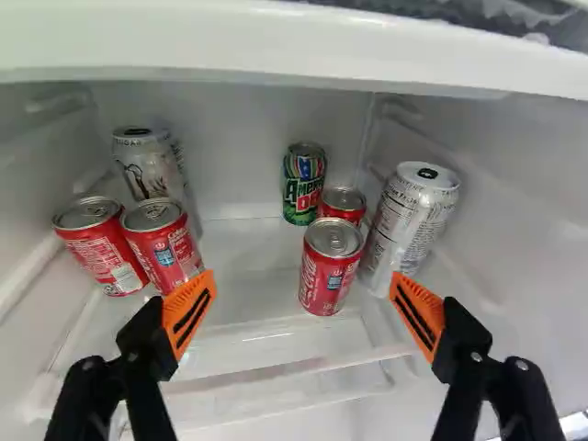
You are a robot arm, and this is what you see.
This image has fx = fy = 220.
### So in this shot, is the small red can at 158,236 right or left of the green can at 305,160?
left

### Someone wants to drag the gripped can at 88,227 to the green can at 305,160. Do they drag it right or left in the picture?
right

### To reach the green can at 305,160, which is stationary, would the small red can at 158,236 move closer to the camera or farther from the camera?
farther

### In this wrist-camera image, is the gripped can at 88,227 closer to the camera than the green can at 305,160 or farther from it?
closer

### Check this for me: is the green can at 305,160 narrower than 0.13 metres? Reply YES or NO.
YES

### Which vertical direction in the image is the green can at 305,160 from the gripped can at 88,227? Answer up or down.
up

